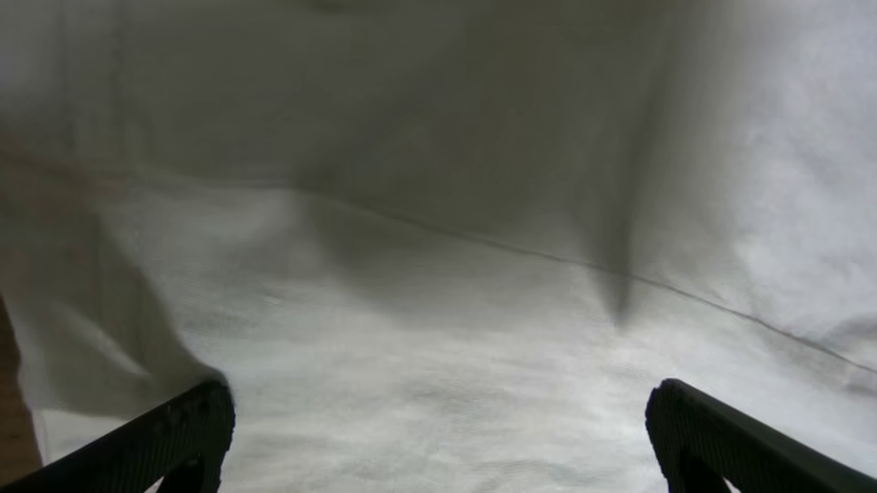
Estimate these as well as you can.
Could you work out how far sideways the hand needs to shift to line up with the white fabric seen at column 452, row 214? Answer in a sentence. The sideways correction needed to align the end effector with the white fabric is 0.3 cm to the right.
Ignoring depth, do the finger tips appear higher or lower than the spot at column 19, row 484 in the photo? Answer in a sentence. The finger tips are higher in the photo.
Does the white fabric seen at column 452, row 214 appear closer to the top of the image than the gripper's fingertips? Yes.
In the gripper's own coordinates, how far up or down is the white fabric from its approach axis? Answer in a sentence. In the tool frame, the up-or-down offset from the tool line to the white fabric is 3.8 cm up.
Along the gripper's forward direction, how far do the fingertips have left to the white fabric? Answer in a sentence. Along the gripper's pointing direction, the white fabric lies ahead of the fingertips by 1.5 cm.
